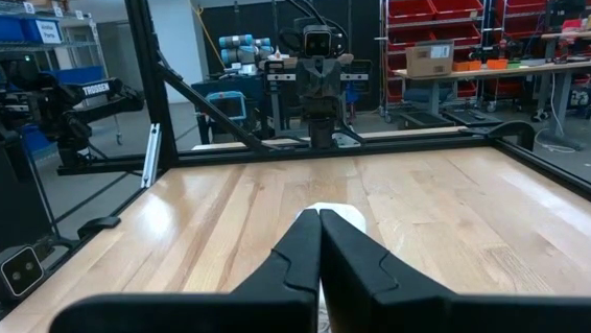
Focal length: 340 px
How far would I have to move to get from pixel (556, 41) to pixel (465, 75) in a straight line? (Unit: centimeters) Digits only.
138.9
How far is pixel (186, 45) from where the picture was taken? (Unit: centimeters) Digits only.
469.0
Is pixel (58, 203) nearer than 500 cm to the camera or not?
Yes.
